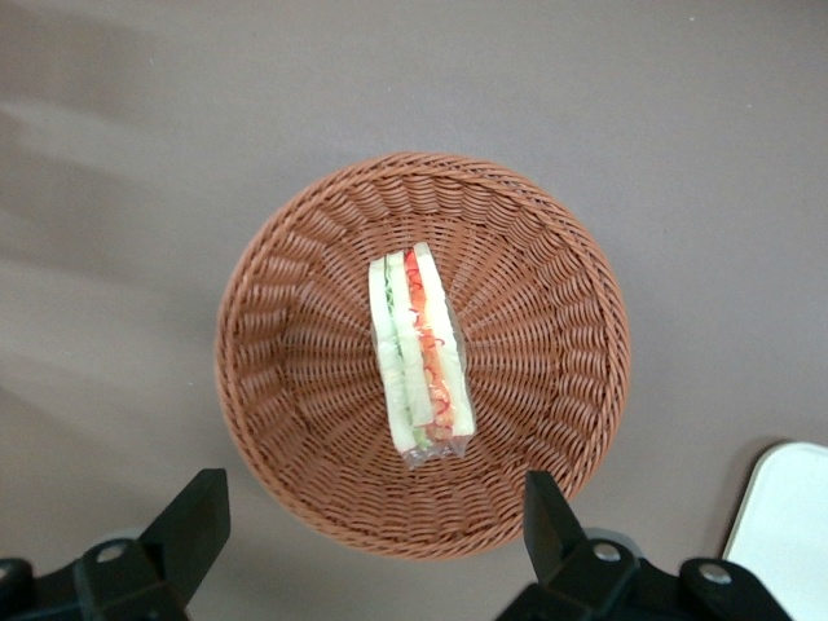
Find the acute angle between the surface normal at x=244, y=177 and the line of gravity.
approx. 0°
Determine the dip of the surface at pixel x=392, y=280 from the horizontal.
approx. 46°
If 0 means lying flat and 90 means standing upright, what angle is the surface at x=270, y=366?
approx. 58°
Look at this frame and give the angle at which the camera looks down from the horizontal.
approx. 84°
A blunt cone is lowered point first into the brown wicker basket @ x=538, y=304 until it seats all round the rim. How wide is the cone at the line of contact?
approx. 10.7 in
